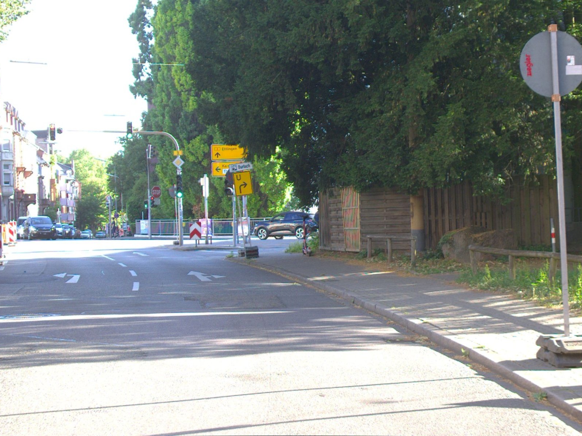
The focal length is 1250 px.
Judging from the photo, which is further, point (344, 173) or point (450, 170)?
point (344, 173)

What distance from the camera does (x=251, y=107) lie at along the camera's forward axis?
32136mm

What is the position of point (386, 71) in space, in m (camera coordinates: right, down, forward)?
(2.26, -3.44, 29.47)

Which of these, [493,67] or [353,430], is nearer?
[353,430]

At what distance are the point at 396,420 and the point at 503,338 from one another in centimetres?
496

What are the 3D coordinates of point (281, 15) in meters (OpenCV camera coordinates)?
(-0.22, -4.66, 28.78)

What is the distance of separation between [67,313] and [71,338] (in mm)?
3277

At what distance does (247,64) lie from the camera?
3690 centimetres

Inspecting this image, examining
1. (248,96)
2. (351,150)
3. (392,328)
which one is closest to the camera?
(392,328)

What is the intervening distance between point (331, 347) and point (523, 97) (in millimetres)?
14430

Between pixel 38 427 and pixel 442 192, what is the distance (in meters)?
22.8

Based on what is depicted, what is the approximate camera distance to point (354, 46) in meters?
27.9

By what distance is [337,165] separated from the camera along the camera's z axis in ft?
110

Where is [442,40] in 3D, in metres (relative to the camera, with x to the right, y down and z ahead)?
(3.21, -3.75, 26.46)

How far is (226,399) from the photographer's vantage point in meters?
9.65

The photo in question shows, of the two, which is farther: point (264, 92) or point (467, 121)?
point (264, 92)

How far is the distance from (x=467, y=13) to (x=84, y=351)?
1772 centimetres

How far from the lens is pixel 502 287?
1963 centimetres

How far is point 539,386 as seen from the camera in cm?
991

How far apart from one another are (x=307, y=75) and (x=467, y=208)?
208 inches

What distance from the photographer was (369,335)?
14730mm

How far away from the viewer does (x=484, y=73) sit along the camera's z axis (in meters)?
29.5

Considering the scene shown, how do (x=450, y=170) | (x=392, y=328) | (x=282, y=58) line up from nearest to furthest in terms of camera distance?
1. (x=392, y=328)
2. (x=450, y=170)
3. (x=282, y=58)
